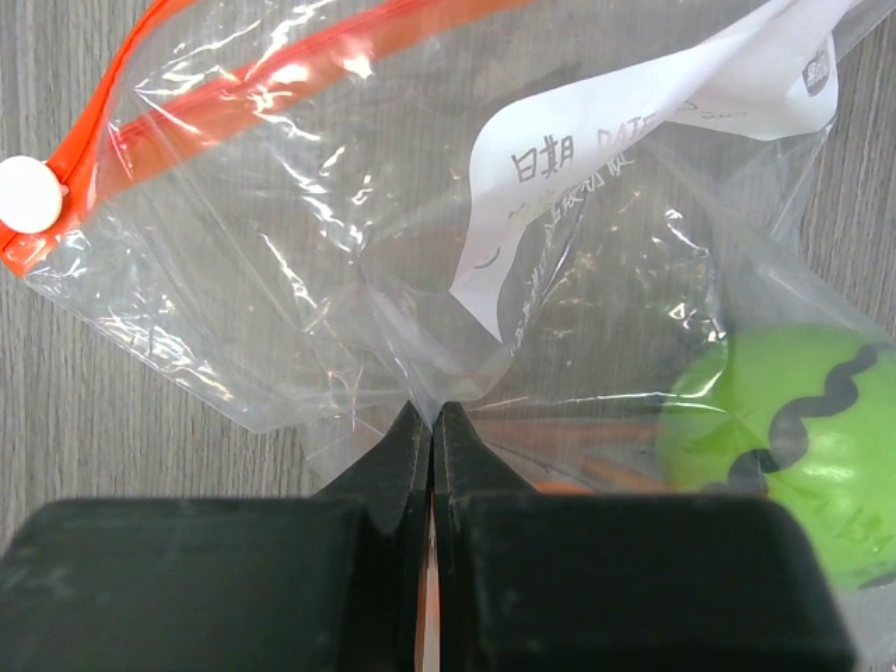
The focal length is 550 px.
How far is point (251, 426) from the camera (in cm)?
20.3
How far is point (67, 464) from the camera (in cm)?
20.1
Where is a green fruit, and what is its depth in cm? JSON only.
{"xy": [781, 413], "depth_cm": 14.8}
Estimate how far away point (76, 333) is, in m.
0.195
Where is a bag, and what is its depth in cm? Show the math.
Location: (333, 210)
Opposite edges: (66, 307), (850, 307)
Apparent span = 850 - 66 = 784 px
Physical span ≈ 29.4 cm
Distance = focal length * physical span / apparent span = 550 * 29.4 / 784 = 20.6 cm
